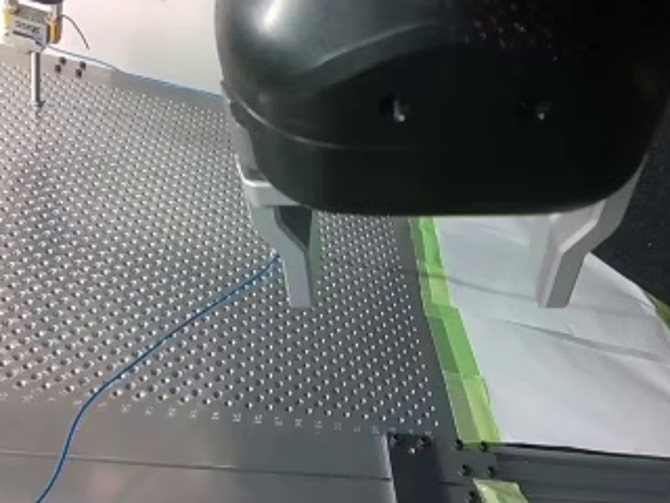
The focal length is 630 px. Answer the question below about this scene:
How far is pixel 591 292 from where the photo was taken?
0.977 meters

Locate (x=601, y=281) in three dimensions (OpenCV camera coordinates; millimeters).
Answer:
(436, 49, 1014)

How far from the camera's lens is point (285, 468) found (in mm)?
581

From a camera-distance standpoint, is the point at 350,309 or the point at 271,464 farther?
the point at 350,309

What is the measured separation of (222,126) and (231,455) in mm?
599

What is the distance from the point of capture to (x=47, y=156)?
846mm

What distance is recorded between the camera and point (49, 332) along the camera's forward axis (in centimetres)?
63.2

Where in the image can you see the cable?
(151,351)

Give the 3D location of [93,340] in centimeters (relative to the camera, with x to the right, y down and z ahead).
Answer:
(-23.5, 8.7, 63.8)

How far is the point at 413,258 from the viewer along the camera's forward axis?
89.7cm

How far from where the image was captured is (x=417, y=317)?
2.624ft

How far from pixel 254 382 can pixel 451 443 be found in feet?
0.702

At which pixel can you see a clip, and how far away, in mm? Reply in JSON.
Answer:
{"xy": [32, 26], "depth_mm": 838}

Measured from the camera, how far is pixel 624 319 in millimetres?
946

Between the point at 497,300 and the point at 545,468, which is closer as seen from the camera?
the point at 545,468

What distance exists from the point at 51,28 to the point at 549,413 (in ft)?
2.567

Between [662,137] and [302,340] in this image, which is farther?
[662,137]

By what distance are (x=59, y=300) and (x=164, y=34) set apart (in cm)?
64.4

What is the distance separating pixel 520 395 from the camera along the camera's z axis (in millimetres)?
744
